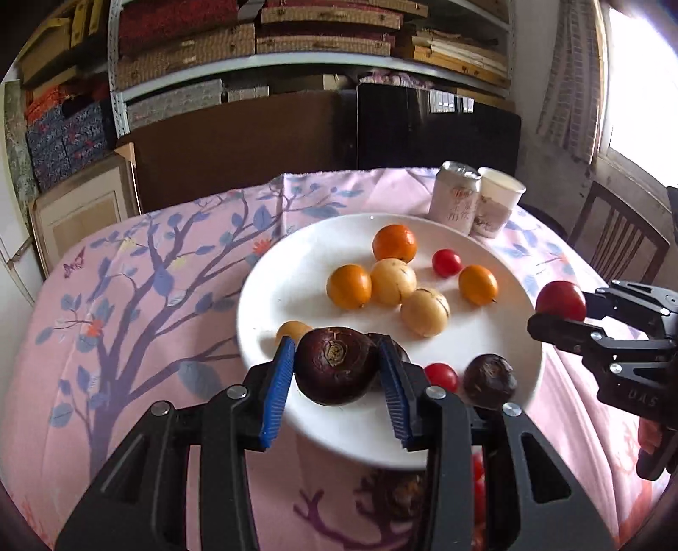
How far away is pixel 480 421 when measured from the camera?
2.50 inches

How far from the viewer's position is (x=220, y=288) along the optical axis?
0.249 metres

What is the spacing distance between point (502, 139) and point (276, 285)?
1395 millimetres

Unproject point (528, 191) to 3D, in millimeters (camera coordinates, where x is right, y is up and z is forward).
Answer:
(1122, 508, 1144)

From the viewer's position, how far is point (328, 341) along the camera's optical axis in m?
0.121

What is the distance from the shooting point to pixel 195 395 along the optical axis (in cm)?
16.0

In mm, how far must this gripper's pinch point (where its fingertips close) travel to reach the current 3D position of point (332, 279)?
86

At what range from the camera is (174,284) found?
0.250 metres

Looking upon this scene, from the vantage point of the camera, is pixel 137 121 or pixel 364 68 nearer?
pixel 137 121

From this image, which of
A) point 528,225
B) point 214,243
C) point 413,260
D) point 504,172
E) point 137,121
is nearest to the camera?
point 413,260

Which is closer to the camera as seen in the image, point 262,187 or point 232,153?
point 262,187

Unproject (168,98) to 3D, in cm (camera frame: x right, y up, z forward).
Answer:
(-62.1, 67.5, 64.7)

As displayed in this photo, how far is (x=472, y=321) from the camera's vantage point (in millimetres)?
214

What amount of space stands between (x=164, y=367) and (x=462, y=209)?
361 millimetres

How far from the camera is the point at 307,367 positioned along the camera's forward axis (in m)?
0.113

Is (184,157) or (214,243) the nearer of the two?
(214,243)

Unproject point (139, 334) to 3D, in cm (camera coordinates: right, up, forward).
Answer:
(-18.8, -5.3, 19.5)

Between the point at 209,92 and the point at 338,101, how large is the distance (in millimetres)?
499

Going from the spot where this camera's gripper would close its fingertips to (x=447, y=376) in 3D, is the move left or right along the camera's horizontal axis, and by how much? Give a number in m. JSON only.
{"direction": "right", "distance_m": 0.072}

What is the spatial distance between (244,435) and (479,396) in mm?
151

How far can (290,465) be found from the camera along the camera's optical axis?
13.1cm

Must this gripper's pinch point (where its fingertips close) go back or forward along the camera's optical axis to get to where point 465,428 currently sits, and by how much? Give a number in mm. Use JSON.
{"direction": "back", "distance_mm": 75}

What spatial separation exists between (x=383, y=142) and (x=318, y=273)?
0.856 meters

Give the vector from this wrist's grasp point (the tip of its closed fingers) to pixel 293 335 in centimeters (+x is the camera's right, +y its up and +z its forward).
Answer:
(-2.8, -0.4, 4.6)

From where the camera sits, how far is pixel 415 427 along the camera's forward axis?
64mm

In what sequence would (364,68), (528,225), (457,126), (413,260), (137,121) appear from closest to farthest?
(413,260), (528,225), (137,121), (364,68), (457,126)

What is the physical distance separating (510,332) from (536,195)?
145.4 centimetres
